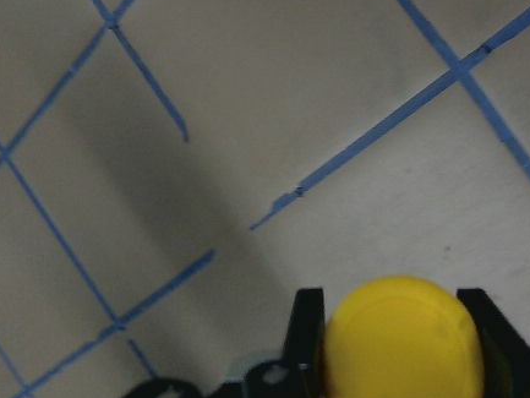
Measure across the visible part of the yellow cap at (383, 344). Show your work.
Physical size ≈ 3.6 cm
Endpoints: (324, 344), (479, 344)
Size in the image = 479 - 324 = 155 px
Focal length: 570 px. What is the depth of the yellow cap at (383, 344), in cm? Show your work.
Distance from the camera = focal length × physical size / size in the image = 570 × 3.6 / 155 = 13.2 cm
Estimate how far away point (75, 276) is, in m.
0.66
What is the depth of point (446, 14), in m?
0.42
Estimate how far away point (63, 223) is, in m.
0.65
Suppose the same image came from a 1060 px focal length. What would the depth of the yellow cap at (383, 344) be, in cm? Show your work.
Distance from the camera = focal length × physical size / size in the image = 1060 × 3.6 / 155 = 24.6 cm
